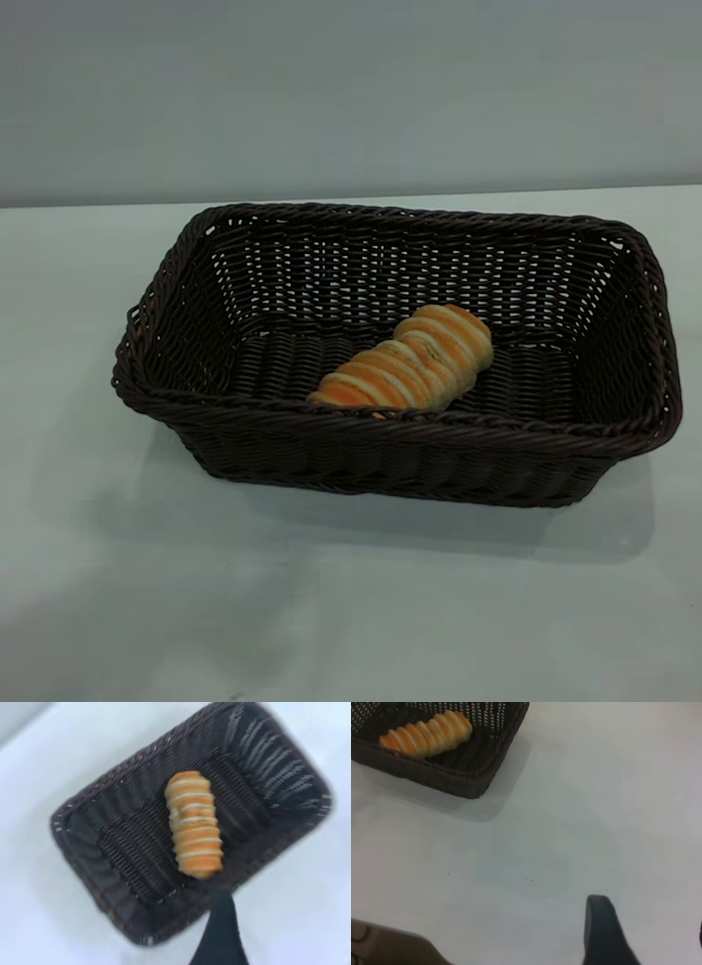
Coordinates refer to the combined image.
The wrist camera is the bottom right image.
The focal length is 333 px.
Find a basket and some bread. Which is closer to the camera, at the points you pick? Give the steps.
Basket: at (466, 777), depth ≈ 45.8 cm
Bread: at (425, 735), depth ≈ 52.3 cm
Compare the depths: 45.8 < 52.3
Answer: basket
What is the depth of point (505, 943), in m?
0.416
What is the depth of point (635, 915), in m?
0.439
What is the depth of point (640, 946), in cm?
41.9
